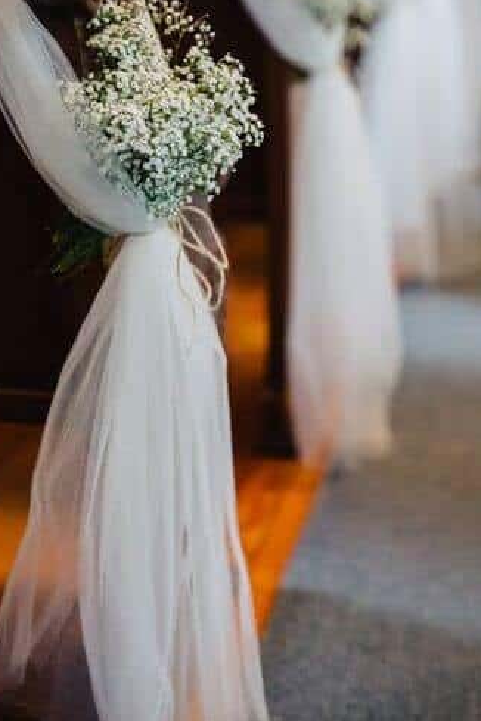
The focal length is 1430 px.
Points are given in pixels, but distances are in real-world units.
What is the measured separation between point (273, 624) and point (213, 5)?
1181mm

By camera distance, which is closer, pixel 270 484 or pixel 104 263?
pixel 104 263

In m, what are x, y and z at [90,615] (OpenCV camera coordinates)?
(-0.19, 0.32, 1.82)

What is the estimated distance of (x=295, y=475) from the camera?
2968mm

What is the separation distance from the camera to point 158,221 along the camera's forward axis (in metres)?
1.80

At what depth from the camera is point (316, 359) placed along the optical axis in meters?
2.94

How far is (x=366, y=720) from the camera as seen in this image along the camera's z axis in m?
2.16

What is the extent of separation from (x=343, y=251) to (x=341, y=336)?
0.18 m

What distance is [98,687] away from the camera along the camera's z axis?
1857 millimetres

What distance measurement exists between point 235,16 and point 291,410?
812 mm

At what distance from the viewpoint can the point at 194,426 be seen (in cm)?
185

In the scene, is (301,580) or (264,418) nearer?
(301,580)

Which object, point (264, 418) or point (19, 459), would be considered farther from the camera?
point (264, 418)

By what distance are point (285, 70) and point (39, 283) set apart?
1.02 m

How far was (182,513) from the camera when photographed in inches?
72.8

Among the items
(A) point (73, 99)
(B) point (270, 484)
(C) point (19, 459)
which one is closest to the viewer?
(A) point (73, 99)

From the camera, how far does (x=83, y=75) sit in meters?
1.71

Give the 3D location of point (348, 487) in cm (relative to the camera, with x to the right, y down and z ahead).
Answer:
(22, 26, 292)

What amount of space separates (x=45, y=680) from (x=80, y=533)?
0.26 metres

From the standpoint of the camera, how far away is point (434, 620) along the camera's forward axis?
7.97ft

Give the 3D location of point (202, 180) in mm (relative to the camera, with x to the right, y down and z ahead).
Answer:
(-46, -220, 1741)

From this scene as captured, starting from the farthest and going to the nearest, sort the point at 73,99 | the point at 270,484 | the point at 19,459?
the point at 270,484 > the point at 19,459 > the point at 73,99

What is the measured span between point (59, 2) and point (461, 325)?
92.5 inches
